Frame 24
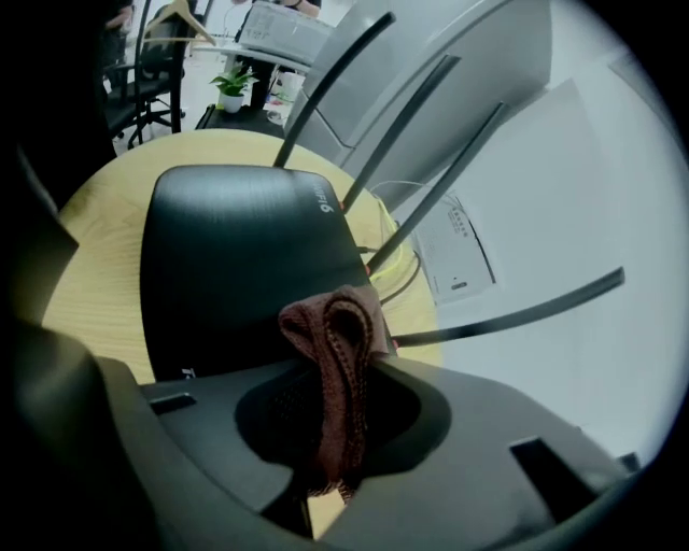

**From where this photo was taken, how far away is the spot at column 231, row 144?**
6.8 inches.

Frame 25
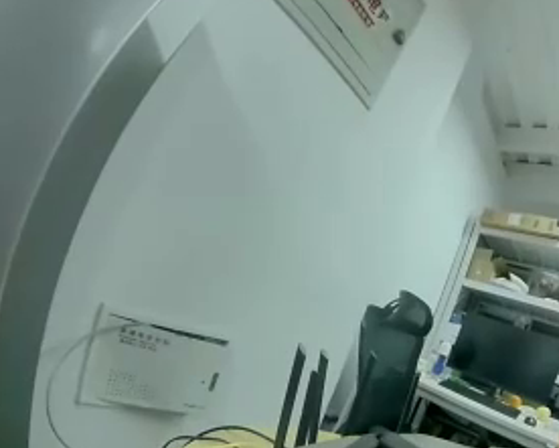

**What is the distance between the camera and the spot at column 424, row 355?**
67.9 inches.

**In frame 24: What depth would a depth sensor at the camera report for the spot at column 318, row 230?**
5.6 inches.

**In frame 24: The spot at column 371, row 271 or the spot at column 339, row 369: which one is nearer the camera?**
The spot at column 339, row 369.

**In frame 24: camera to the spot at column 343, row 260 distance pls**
5.8 inches.

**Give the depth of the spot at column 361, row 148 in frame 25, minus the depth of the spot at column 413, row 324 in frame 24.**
27.8 inches.

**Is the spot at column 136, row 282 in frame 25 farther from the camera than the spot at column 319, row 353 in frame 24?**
Yes.

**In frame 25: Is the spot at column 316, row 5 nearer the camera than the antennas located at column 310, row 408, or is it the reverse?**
The antennas located at column 310, row 408.

